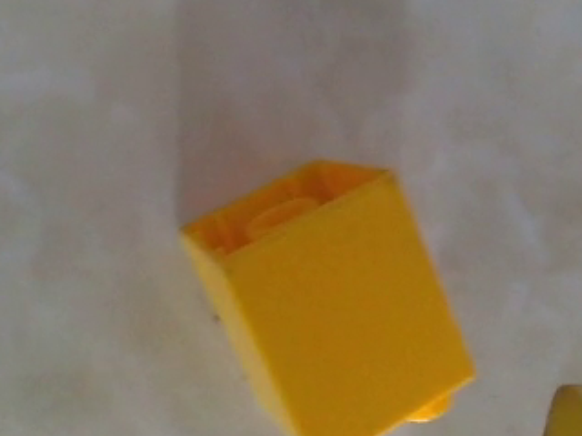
Relative to the camera, the yellow brick at (332,305) sits at a depth of 11.3cm.
Of the spot at (467,72) and the spot at (26,325), the more distant from the viewpoint is the spot at (467,72).
In the real scene, the yellow brick at (332,305) and the spot at (75,51) are separated by 6.4cm, point to point.
Seen from the camera, the spot at (155,314) lies at a depth of 13.7cm.
The spot at (73,227) sits 13.0cm from the camera.
Taking depth into account, the spot at (26,325) and the spot at (73,227) are 2.0cm apart.
In this image, the depth of the spot at (75,51) is roughly 12.5cm.
